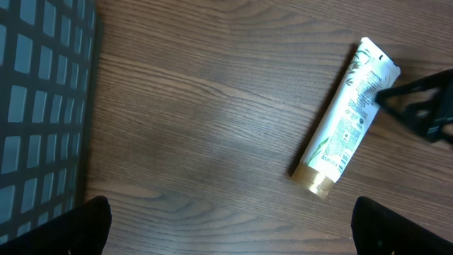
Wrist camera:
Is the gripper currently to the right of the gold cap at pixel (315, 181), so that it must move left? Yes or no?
No
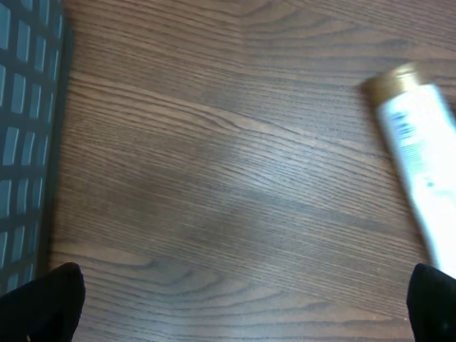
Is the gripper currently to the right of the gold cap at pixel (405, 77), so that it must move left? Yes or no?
No
